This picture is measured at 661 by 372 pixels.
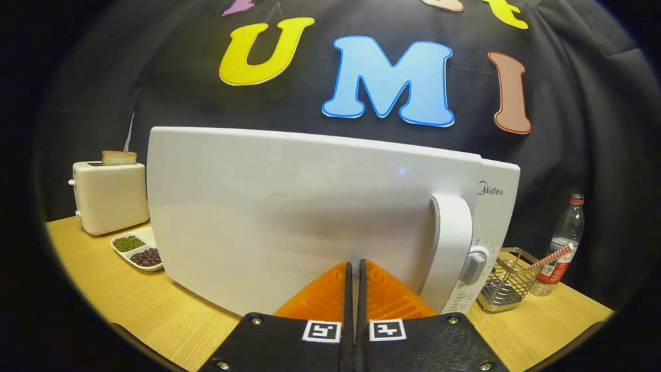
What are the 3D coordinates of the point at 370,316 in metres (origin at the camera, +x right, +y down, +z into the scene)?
(0.016, 0.069, 0.082)

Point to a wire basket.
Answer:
(512, 288)

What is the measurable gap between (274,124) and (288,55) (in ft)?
0.813

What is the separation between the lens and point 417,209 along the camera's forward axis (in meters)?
0.141

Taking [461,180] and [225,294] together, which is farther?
[225,294]

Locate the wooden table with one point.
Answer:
(145, 314)

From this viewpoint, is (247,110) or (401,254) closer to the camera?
(401,254)

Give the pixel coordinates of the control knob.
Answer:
[476, 264]

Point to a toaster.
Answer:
(110,197)

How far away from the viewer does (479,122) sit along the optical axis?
1.454 ft

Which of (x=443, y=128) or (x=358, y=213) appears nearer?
(x=358, y=213)

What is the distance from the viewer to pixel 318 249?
15.5 centimetres

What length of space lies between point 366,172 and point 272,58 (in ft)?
1.989

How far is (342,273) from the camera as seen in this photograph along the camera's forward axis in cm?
13.1

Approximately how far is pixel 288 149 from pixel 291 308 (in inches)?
4.51

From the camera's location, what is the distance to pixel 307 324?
70 mm

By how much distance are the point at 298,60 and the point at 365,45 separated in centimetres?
19.7

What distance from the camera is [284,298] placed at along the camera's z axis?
166 millimetres

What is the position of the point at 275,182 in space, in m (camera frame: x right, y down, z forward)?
(-0.039, -0.003, 0.155)

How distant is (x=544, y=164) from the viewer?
0.395 metres

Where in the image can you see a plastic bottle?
(560, 240)

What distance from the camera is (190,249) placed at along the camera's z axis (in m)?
0.182
